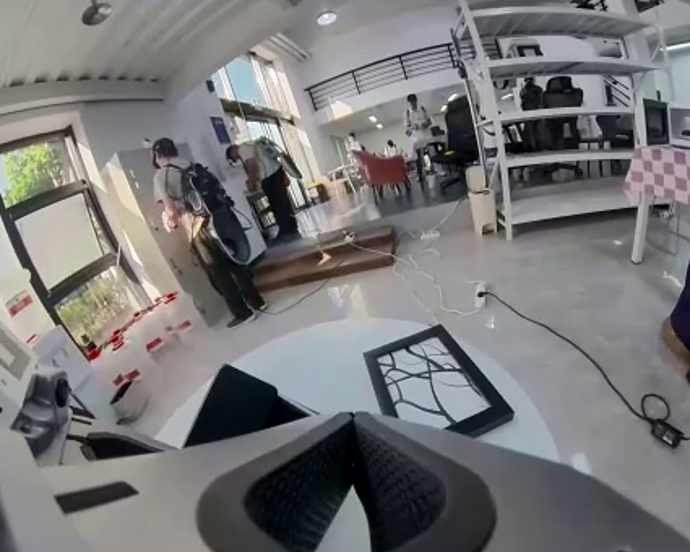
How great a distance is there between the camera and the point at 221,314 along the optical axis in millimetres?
2361

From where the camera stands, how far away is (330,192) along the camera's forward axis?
587.6cm

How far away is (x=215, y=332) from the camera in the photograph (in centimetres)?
210.8

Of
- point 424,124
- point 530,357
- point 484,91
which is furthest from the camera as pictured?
point 424,124

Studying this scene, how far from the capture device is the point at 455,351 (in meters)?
0.258

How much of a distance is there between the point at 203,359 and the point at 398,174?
316.7cm

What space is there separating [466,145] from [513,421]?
3208 mm

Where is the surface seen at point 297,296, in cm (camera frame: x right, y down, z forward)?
(-42.7, 18.1, 219.3)

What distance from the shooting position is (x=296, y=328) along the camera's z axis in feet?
5.597

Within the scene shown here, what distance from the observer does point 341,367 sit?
1.022ft

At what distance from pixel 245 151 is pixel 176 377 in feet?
9.109

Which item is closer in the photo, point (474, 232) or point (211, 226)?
point (211, 226)

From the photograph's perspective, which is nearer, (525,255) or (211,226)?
(525,255)

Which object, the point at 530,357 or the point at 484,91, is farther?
the point at 484,91

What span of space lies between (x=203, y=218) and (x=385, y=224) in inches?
69.55

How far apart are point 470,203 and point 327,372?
2.552 meters

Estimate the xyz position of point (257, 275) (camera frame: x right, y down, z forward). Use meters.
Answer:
(-1.053, -0.019, 2.870)

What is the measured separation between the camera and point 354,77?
4.613m

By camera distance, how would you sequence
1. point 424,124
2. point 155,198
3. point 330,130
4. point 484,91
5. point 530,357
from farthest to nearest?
point 330,130 → point 424,124 → point 155,198 → point 484,91 → point 530,357

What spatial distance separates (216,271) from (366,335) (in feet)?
6.392

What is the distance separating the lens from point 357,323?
15.15 inches

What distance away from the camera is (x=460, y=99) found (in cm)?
254.2

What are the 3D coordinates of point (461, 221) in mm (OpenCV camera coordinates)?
(1216, -588, 2401)
